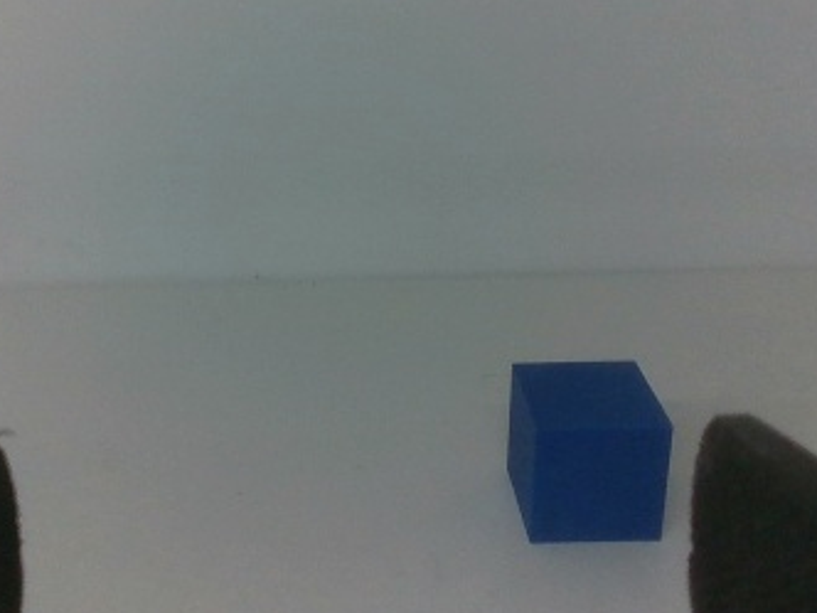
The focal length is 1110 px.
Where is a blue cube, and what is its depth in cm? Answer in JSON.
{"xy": [591, 451], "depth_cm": 41.3}
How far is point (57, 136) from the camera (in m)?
0.628
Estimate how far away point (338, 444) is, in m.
0.498
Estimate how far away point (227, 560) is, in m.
0.426
